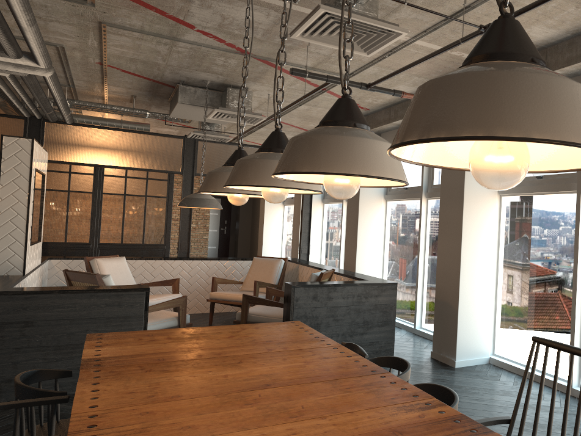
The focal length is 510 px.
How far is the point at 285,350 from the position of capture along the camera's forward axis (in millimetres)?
2686

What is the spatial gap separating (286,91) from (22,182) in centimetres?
290

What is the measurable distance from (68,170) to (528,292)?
25.3 ft

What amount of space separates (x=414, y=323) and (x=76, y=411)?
538 centimetres

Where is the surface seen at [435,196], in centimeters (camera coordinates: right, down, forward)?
(185, -28, 648)

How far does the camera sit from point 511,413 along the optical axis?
3.71 meters

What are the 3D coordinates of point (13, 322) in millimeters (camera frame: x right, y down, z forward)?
(-1967, 780, 4582)

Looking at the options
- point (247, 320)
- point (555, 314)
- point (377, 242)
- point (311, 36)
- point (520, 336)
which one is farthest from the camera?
point (377, 242)

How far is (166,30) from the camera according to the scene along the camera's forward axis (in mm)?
5080

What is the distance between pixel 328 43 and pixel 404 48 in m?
1.27

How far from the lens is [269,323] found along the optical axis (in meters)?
3.39

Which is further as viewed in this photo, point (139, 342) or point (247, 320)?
point (247, 320)

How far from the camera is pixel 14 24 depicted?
552cm

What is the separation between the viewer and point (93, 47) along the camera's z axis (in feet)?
19.5

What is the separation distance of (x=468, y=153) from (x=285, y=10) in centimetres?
134

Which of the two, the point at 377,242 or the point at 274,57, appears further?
the point at 377,242

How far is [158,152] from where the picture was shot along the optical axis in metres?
8.95

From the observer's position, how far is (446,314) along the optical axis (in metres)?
5.23

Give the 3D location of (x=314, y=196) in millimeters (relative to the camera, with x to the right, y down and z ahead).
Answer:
(480, -421, 10489)

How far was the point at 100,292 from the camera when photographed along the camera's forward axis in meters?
4.73

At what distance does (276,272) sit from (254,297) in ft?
6.24

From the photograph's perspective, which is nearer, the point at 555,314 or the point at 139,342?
the point at 139,342

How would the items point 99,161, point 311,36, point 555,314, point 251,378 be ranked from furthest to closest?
point 99,161
point 555,314
point 311,36
point 251,378
